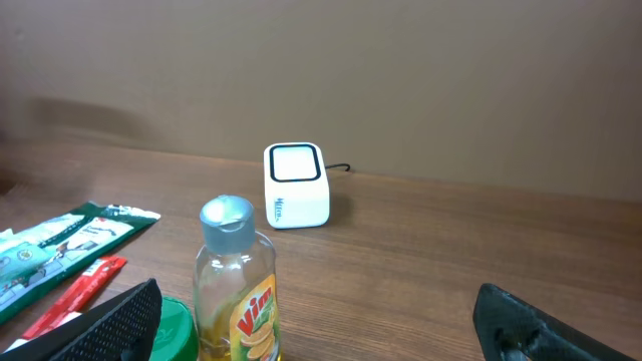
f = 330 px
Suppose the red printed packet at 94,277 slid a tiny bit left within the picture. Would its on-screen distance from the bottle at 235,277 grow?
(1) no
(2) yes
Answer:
(2) yes
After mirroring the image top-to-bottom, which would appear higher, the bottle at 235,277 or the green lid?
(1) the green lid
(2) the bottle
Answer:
(1) the green lid
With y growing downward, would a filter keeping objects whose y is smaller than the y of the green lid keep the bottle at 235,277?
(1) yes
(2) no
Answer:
(1) yes
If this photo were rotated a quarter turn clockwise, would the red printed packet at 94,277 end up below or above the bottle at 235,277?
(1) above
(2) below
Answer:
(1) above
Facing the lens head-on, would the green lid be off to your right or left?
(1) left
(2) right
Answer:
(2) right
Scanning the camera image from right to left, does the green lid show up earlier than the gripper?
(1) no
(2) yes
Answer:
(1) no
